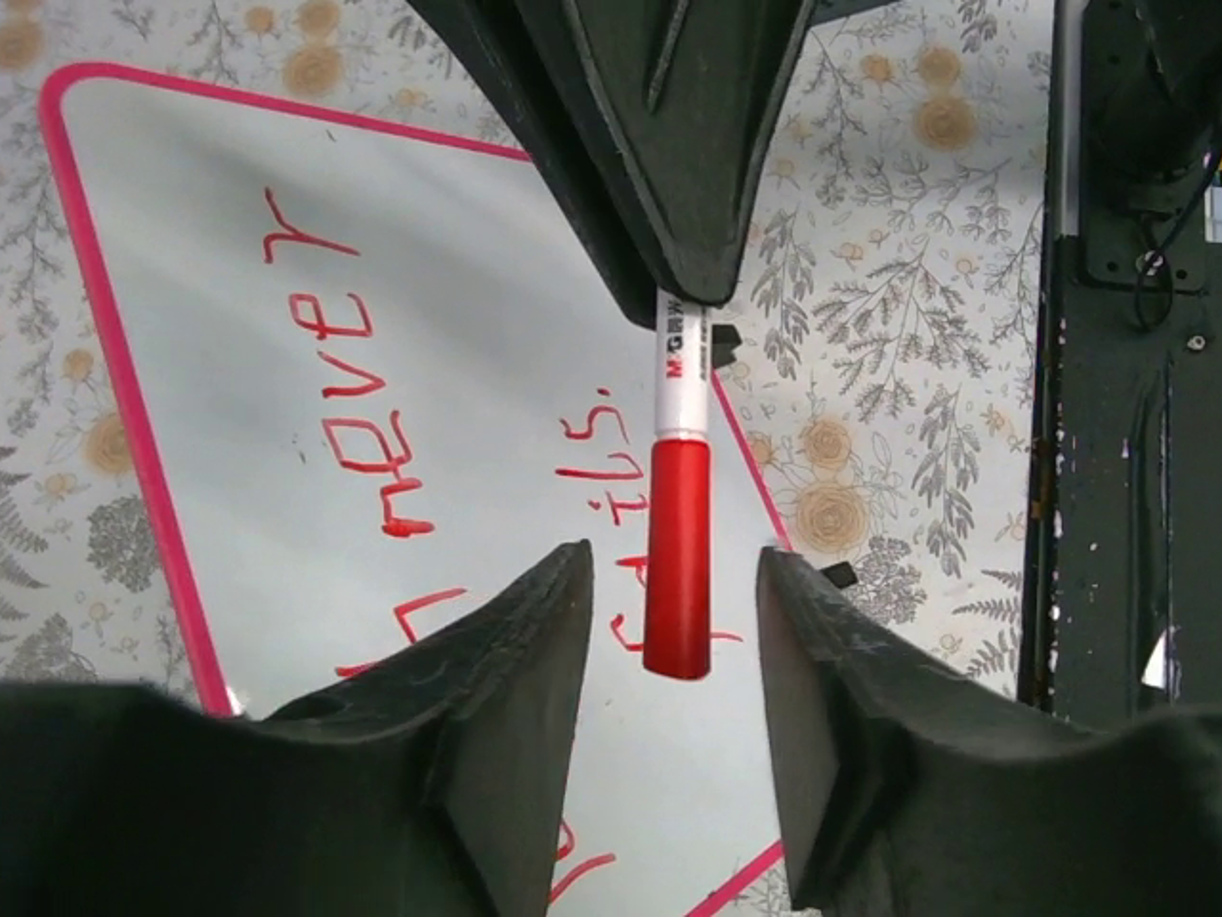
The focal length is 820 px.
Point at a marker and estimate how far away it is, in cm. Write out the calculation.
Location: (680, 488)
Opposite edges: (678, 300), (678, 679)
Size in the image = 679 - 300 = 379 px
Physical size ~ 6.7 cm
Distance = focal length * physical size / size in the image = 820 * 6.7 / 379 = 14.5 cm
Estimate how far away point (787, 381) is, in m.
0.476
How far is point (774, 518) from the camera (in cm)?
42.9
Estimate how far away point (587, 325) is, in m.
0.395
